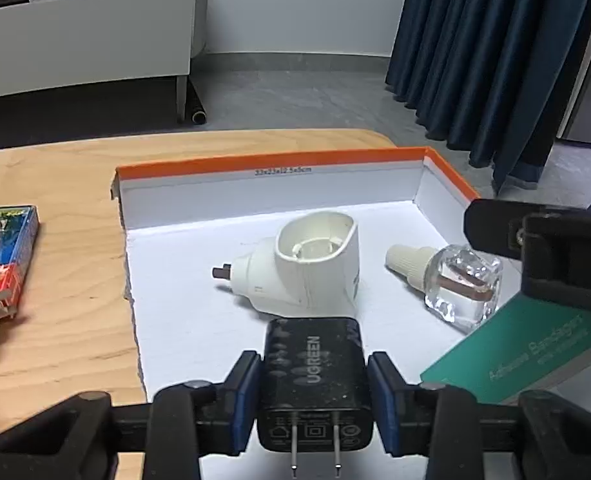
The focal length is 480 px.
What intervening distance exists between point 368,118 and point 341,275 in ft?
4.188

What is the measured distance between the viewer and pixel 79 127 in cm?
118.9

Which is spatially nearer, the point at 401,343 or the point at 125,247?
the point at 401,343

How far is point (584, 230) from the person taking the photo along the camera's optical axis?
8.6 centimetres

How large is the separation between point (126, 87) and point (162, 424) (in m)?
1.494

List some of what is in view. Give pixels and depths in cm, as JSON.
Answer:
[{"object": "black charger", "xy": [315, 381], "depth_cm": 13.4}, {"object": "white box", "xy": [278, 188], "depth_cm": 33.5}]

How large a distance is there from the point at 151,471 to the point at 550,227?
9.1cm

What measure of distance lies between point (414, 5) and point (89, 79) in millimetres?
1022

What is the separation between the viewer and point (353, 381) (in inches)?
5.25

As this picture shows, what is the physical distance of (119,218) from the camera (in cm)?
33.0

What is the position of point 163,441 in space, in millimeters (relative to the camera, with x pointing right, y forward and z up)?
(-24, 78, -35)

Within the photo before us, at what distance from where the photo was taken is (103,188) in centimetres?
35.5

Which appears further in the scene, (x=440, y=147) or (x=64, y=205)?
(x=440, y=147)

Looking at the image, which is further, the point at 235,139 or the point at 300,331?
the point at 235,139

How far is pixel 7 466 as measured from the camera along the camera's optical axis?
61 mm

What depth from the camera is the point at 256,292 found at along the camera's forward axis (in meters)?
0.251

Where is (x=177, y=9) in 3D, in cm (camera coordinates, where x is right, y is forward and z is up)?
(-26.1, 94.6, 50.4)

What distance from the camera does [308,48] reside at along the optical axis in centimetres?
162.0
